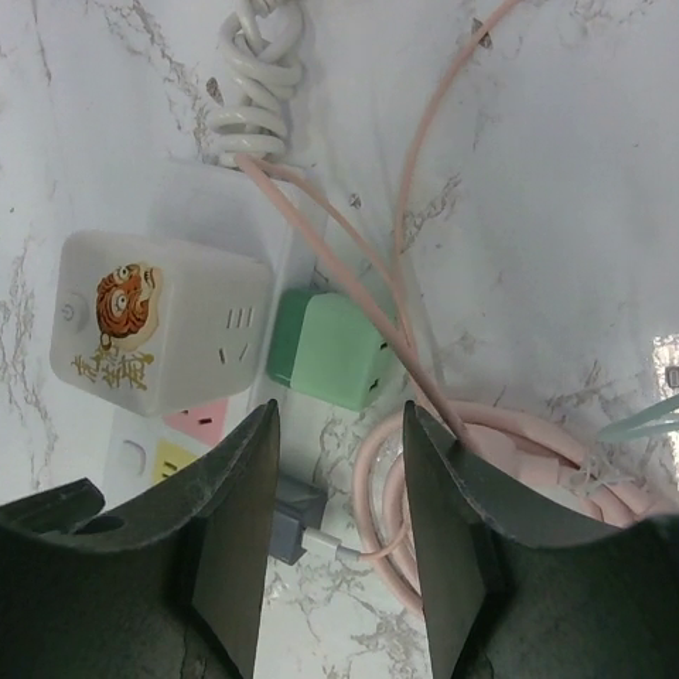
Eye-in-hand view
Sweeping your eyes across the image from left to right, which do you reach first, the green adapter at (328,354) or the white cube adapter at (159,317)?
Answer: The white cube adapter
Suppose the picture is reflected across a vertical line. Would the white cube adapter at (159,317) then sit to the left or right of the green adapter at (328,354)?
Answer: Right
